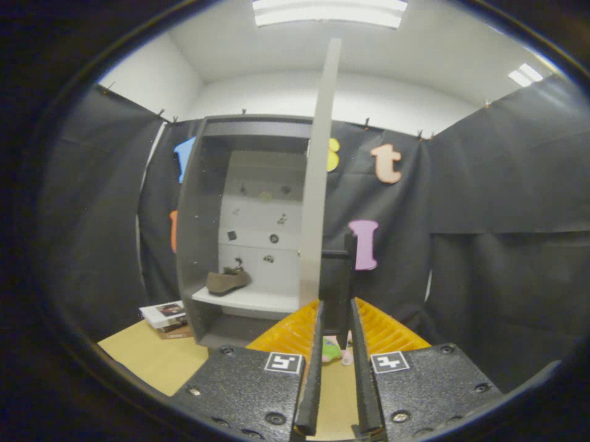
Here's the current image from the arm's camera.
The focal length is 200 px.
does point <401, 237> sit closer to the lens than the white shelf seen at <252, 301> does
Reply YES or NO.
NO
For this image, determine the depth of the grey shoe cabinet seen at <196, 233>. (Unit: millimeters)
The grey shoe cabinet seen at <196, 233> sits about 589 millimeters away.
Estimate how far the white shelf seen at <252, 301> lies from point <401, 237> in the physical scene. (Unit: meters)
Around 0.890 meters, point to point.
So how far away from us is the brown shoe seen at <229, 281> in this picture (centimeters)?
The brown shoe seen at <229, 281> sits about 59.2 centimeters away.
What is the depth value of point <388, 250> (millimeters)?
The depth is 1037 millimeters.
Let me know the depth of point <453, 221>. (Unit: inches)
Around 30.9 inches.
